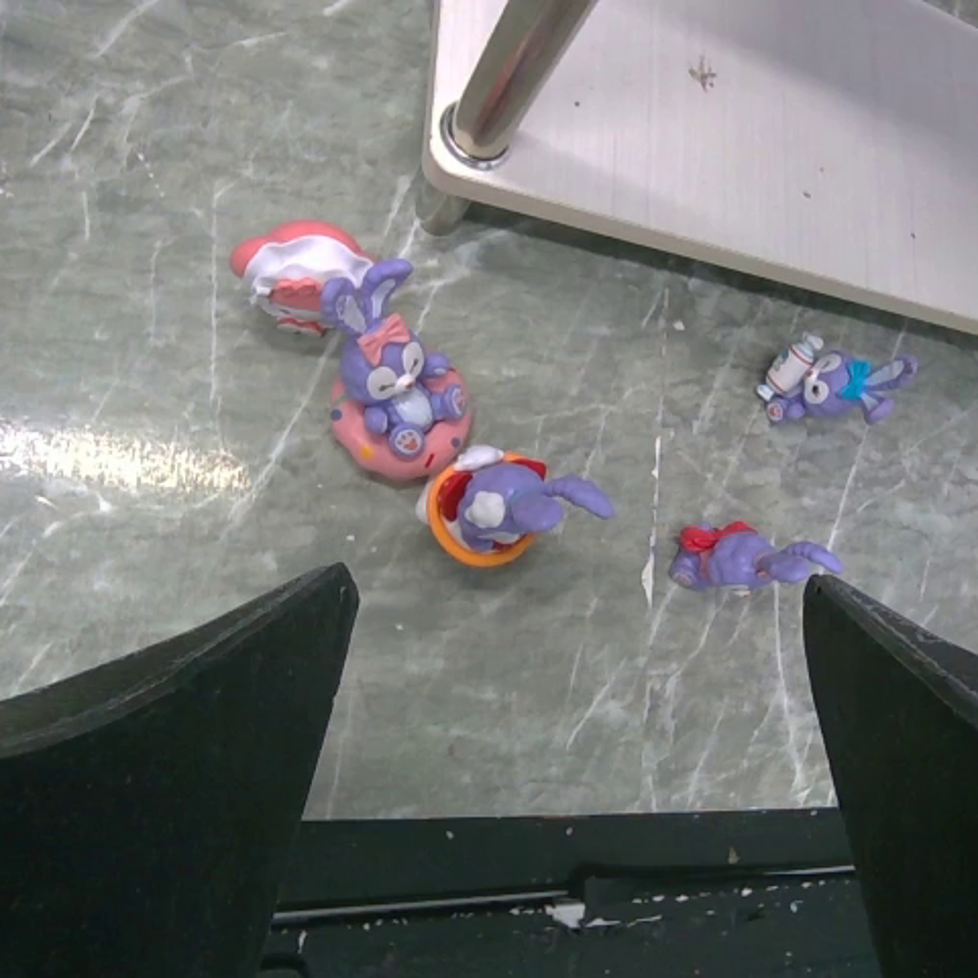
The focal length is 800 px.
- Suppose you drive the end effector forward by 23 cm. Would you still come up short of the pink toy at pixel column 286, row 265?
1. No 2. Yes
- 1.
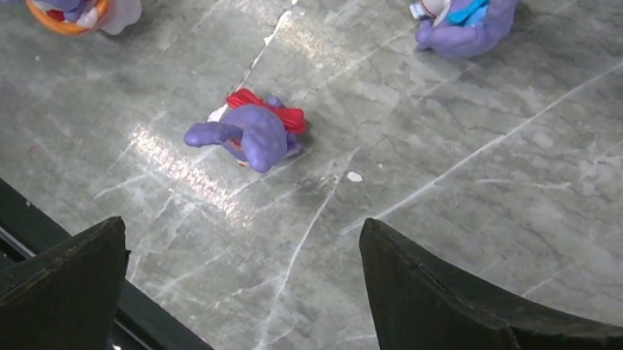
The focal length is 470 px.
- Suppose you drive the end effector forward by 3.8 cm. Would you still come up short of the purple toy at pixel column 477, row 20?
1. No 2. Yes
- 2.
